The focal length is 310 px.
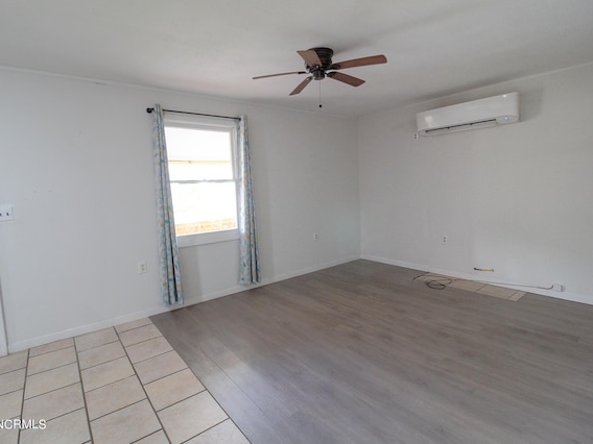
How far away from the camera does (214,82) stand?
10.7 feet

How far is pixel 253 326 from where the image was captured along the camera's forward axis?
3170mm

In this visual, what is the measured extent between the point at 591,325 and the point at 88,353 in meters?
4.63

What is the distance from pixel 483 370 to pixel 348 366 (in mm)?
1000

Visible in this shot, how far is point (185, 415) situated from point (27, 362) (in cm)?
172

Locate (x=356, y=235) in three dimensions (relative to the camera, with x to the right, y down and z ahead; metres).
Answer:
(1.10, 0.24, 5.73)

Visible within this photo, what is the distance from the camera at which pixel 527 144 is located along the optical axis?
3.73m

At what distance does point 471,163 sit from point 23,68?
198 inches

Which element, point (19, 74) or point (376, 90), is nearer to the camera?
point (19, 74)

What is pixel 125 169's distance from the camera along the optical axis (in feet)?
10.7

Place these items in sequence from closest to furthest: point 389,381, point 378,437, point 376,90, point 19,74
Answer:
point 378,437, point 389,381, point 19,74, point 376,90

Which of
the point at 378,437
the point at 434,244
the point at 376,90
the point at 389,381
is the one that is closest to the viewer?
the point at 378,437

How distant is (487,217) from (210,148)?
3.73m

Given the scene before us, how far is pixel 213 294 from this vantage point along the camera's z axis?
3.97 m

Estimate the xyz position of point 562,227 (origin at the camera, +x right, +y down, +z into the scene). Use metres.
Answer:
(2.99, 0.06, 3.57)

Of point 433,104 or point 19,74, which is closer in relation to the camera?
point 19,74

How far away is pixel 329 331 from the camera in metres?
3.02

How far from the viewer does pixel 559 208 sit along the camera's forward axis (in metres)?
3.57

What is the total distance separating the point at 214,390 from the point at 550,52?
410cm

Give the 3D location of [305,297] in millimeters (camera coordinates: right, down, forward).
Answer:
(108, 963, 3935)

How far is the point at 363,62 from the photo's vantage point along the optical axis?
7.57ft

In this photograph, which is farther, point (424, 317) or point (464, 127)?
point (464, 127)

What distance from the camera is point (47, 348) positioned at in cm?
280
